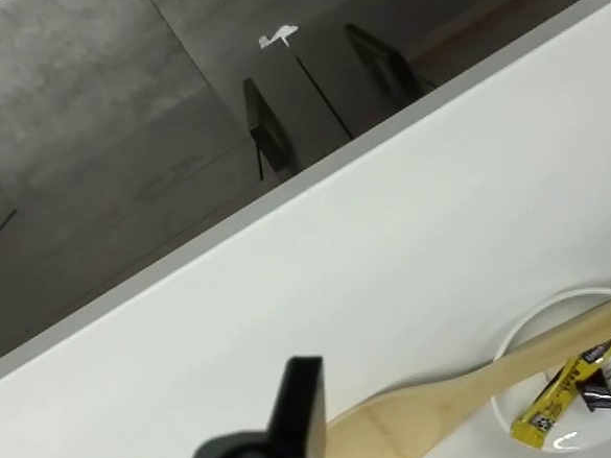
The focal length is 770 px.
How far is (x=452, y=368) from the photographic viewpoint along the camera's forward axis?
1.545 ft

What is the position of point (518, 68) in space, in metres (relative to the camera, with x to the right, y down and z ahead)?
(0.116, -0.088, 0.415)

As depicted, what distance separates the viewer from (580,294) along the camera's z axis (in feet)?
1.475

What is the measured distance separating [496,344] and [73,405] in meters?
0.257

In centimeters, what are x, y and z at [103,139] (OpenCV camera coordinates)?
(-31.4, -13.9, 126.6)

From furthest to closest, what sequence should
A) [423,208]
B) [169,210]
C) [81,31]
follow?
[169,210] > [81,31] > [423,208]

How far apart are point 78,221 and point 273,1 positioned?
0.474 m

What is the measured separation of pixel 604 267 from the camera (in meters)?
0.456

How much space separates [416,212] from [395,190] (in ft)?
0.059

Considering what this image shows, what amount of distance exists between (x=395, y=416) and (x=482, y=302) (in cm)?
8.7

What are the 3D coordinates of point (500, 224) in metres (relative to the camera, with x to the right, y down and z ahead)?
(0.115, -0.003, 0.442)

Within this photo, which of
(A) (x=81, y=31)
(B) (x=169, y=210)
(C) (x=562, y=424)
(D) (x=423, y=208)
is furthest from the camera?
(B) (x=169, y=210)

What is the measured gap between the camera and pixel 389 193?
43.2cm

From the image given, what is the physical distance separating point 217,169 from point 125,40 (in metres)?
0.237

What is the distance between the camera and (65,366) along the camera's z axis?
451mm

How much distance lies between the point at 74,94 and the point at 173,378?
34.59 inches

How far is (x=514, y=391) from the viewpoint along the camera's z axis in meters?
0.466

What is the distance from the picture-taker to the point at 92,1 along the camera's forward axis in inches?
47.12

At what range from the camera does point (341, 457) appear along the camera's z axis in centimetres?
45.3

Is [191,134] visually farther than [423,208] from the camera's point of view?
Yes

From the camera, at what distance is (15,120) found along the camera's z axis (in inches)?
49.08

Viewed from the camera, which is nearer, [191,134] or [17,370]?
[17,370]

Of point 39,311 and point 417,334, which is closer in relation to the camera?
point 417,334
